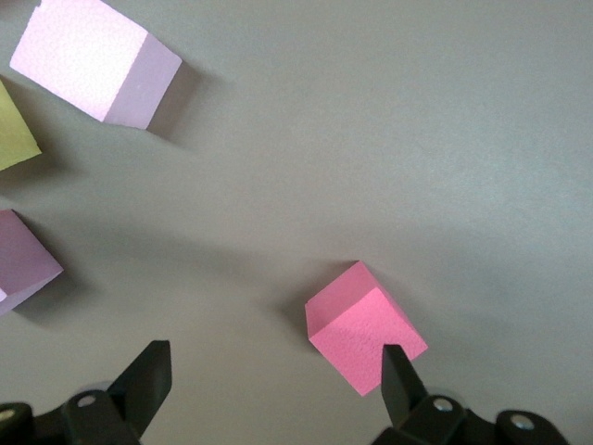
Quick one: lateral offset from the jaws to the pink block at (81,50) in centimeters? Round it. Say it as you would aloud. twelve centimetres to the left
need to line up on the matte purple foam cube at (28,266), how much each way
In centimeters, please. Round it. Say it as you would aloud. nineteen centimetres to the left; two centimetres up
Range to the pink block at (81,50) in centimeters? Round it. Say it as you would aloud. twenty centimetres
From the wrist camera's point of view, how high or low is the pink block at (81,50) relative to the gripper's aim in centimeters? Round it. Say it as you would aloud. sixteen centimetres up
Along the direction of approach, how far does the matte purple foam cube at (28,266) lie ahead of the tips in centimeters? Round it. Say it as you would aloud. ten centimetres
